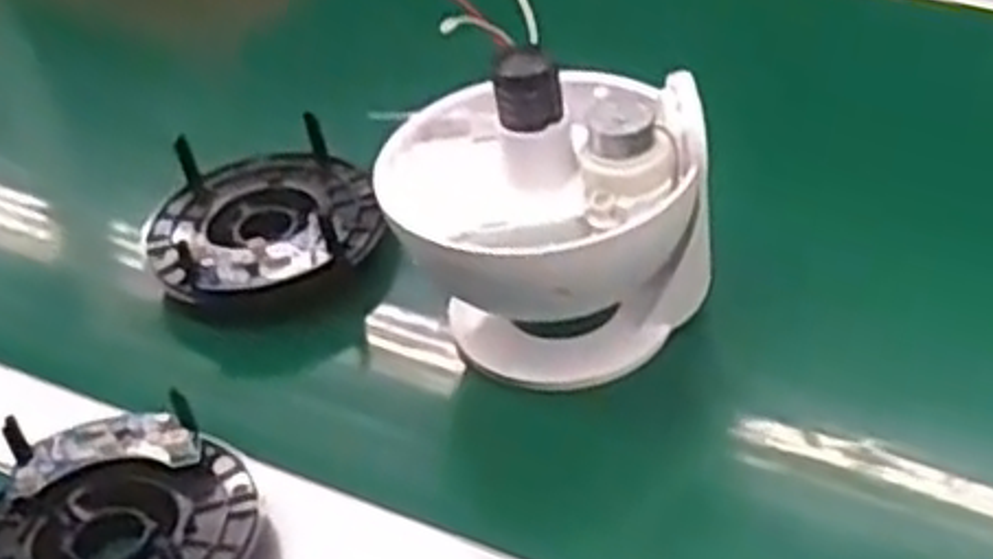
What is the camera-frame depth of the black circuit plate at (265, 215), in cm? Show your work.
Opposite edges: (143, 230), (387, 230)
Real size across the line of sight ~ 10.5 cm
Size in pixels = 387 - 143 = 244 px
Focal length ~ 1270 px
Depth = focal length * real size / size in pixels = 1270 * 10.5 / 244 = 54.7 cm
